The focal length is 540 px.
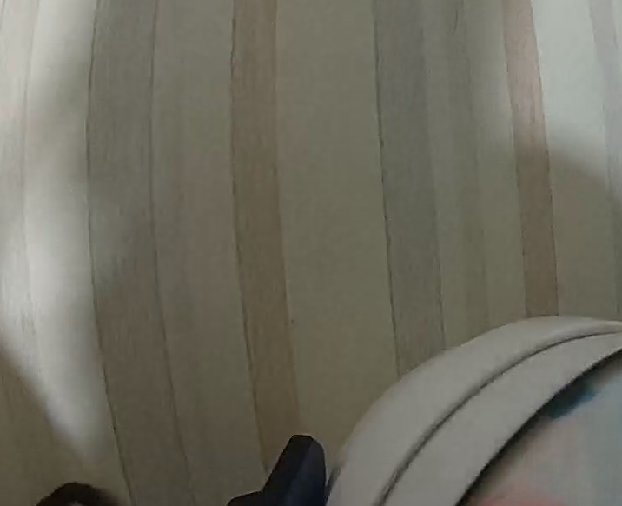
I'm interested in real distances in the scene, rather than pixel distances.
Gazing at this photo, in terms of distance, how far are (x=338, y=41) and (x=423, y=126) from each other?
0.035 meters

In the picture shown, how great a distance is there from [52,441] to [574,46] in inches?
8.08

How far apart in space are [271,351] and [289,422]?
0.066ft

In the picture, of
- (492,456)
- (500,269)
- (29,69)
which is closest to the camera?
(492,456)

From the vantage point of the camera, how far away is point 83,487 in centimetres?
12.5

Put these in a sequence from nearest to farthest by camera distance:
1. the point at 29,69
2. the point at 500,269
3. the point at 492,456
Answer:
the point at 492,456 < the point at 29,69 < the point at 500,269

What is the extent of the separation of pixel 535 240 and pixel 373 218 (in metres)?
0.055

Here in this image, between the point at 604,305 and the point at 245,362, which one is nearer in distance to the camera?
the point at 245,362

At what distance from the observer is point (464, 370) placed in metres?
0.087

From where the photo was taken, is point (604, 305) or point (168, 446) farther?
point (604, 305)

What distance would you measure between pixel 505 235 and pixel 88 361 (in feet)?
0.409

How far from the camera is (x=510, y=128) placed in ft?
0.508

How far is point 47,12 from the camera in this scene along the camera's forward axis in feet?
0.405

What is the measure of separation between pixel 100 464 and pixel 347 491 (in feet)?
0.242

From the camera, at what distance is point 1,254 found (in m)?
0.122

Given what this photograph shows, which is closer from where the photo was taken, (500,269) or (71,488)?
(71,488)

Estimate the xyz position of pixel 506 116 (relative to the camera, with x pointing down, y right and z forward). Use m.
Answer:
(-0.044, 0.059, 0.155)

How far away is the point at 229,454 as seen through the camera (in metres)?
0.135

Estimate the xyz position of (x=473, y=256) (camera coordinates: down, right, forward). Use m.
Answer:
(0.001, 0.048, 0.152)

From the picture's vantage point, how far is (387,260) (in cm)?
14.5

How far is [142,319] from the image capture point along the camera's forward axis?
130 mm

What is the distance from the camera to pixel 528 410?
0.227 ft

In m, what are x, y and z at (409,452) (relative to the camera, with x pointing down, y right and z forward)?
(0.032, 0.015, 0.081)
